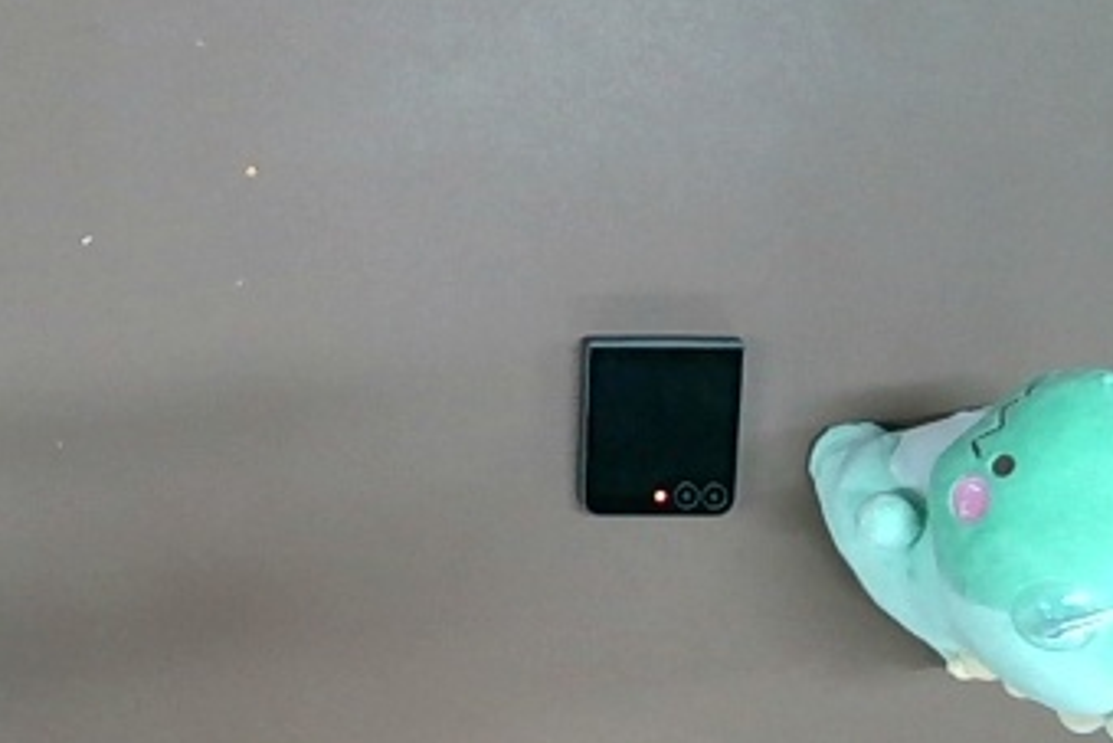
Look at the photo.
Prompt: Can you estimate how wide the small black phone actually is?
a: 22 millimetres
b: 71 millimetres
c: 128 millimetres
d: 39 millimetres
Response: b

